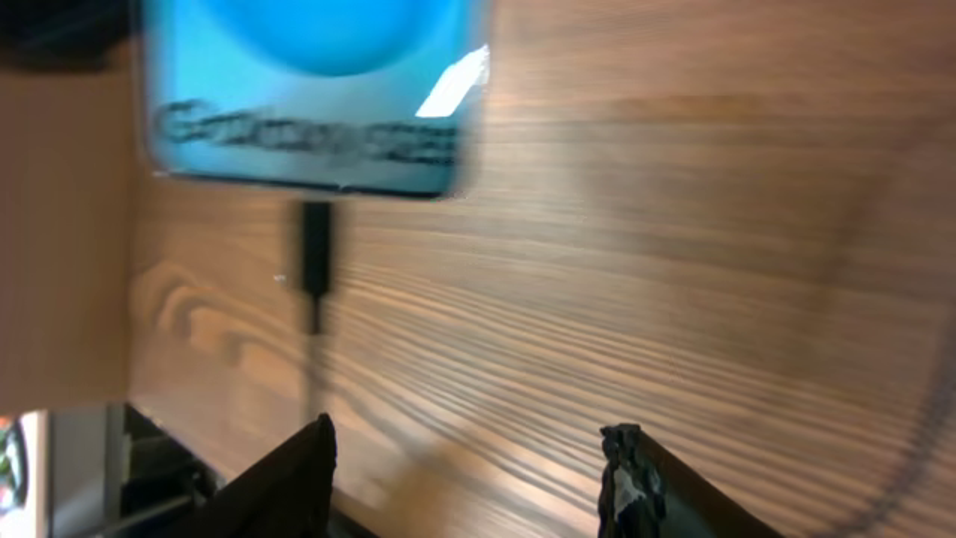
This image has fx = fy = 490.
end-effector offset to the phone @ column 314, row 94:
Left by 1.4 inches, up by 2.4 inches, forward by 1.5 inches.
